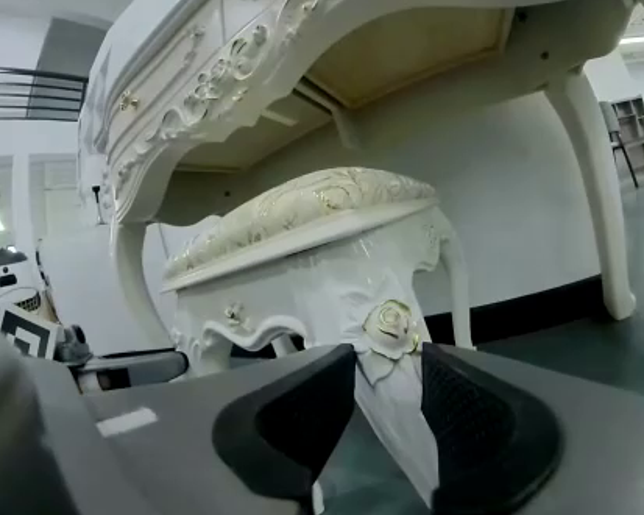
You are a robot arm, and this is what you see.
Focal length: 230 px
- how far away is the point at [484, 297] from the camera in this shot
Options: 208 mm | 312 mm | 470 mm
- 470 mm
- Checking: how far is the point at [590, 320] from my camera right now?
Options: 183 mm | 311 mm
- 311 mm
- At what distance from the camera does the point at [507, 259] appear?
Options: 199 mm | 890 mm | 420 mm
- 420 mm
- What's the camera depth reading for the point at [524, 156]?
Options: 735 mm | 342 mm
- 342 mm
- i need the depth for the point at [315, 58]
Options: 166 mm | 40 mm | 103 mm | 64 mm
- 166 mm
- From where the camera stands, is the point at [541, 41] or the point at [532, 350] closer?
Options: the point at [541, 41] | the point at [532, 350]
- the point at [541, 41]
